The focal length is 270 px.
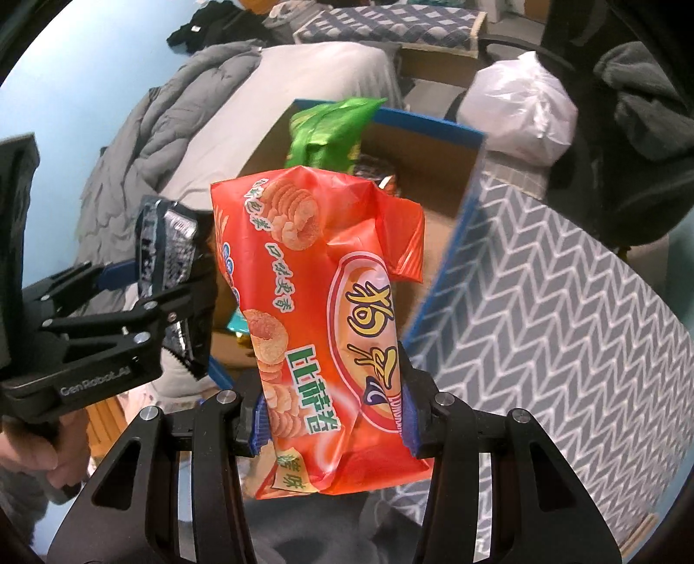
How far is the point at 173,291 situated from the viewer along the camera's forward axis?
123mm

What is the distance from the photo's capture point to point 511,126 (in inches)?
13.71

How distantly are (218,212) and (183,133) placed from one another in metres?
1.27

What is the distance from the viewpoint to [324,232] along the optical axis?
0.280 ft

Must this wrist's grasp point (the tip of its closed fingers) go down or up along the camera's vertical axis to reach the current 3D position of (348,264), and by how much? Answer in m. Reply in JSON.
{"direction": "up", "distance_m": 0.042}

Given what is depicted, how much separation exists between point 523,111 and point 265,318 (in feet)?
1.78

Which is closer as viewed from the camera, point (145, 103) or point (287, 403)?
point (287, 403)

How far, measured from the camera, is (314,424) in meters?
0.08

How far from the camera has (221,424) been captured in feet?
0.21

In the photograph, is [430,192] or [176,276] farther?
[430,192]

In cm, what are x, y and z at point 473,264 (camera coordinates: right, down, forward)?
(14.3, -1.7, 25.1)

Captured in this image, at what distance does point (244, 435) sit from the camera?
65 mm

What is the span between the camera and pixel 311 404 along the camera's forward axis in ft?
0.28

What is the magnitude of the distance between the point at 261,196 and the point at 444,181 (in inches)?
9.59

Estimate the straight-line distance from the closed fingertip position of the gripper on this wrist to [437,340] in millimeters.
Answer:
158

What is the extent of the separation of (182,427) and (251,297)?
1.93 inches

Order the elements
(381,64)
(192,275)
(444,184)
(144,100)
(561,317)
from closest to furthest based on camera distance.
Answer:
(192,275) → (561,317) → (444,184) → (381,64) → (144,100)

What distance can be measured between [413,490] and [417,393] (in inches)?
9.37

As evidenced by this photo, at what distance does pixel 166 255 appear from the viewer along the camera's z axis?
13.6 centimetres

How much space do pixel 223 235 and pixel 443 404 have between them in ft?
0.30

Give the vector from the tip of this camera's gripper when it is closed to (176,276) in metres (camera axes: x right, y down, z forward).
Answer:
(-0.092, -0.039, 0.004)

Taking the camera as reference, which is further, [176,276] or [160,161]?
[160,161]

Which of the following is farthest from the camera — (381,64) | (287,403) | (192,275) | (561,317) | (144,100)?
(144,100)

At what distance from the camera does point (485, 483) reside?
7.45 inches

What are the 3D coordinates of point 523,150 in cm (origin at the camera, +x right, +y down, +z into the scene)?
(35.8, -25.0, 37.3)

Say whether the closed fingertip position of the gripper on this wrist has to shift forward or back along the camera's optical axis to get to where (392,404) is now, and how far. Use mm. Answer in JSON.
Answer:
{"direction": "back", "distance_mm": 44}

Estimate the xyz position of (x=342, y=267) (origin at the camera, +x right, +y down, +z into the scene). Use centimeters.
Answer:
(0.2, -0.5, 8.6)
